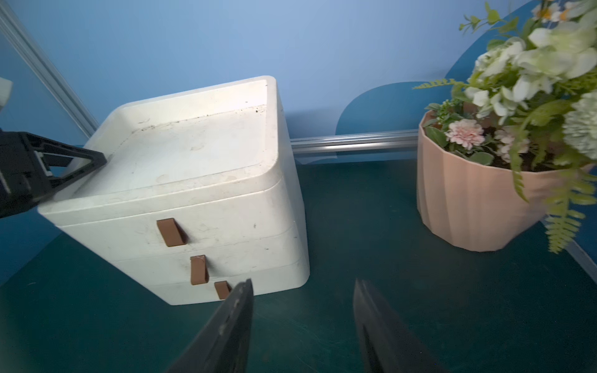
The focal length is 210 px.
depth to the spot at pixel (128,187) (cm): 25
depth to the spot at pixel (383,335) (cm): 7
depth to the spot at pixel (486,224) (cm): 30
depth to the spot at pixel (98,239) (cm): 24
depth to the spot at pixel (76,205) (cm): 21
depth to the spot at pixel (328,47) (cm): 43
